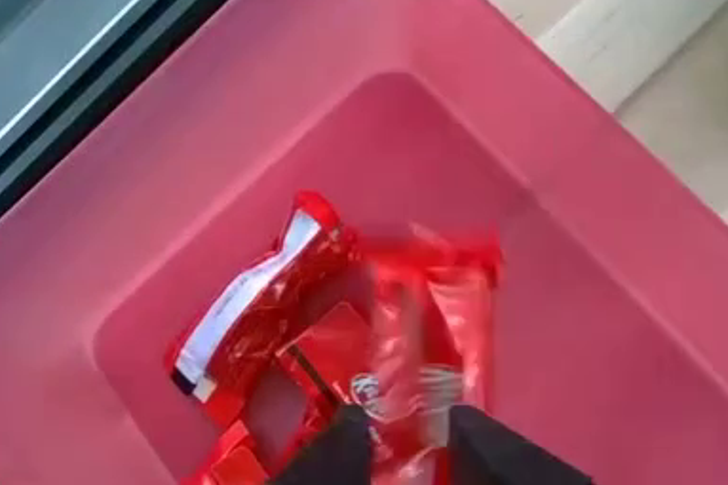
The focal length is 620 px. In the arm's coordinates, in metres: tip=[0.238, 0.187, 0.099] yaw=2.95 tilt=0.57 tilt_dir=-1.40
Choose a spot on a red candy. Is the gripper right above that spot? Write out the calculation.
Red candy: at (434, 337)
Spot straight below the gripper: (450, 432)
Gap right in the image ≈ -0.001 m
Gap up in the image ≈ 0.025 m
Image right, in the arm's axes = (cos(yaw), sin(yaw)) = (cos(2.95), sin(2.95)) = (-0.982, 0.190)
Image up, in the arm's axes = (-sin(yaw), cos(yaw)) = (-0.190, -0.982)
Move = gap right · image right + gap up · image up = -0.001 · (-0.982, 0.190) + 0.025 · (-0.190, -0.982) = (-0.004, -0.025) m
Target = tip + move = (0.238, 0.187) + (-0.004, -0.025) = (0.234, 0.162) m
Distance to move = √((-0.004)² + (-0.025)²) = 0.025 m
Lined up (within 0.02 m)? 0.025 ≥ 0.02, so no
